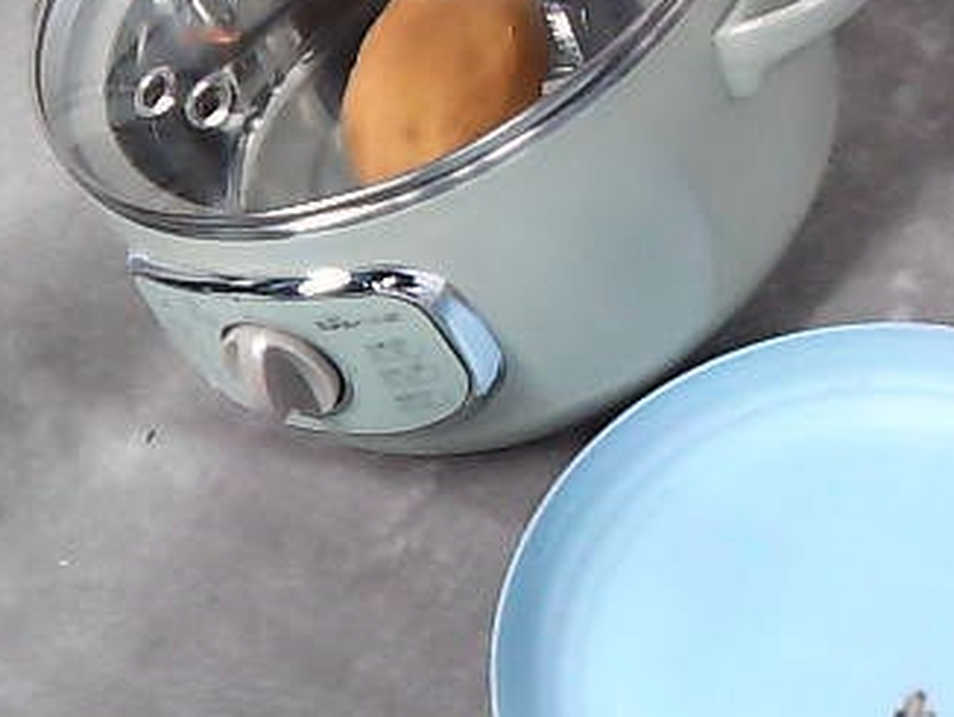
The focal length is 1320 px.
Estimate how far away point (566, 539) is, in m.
0.412
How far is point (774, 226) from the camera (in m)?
0.403
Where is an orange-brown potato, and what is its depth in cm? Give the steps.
Location: (455, 57)
Opposite edges: (344, 109), (540, 11)
Span in pixels = sqrt((540 - 344)^2 + (109 - 11)^2) = 219 px
True span ≈ 7.2 cm
Distance from the camera = focal length * true span / span in pixels = 1320 * 7.2 / 219 = 43.4 cm
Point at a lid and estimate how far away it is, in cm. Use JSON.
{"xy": [194, 48], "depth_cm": 46.2}
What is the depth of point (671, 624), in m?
0.397
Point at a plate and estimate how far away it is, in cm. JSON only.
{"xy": [838, 522], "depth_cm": 39.2}
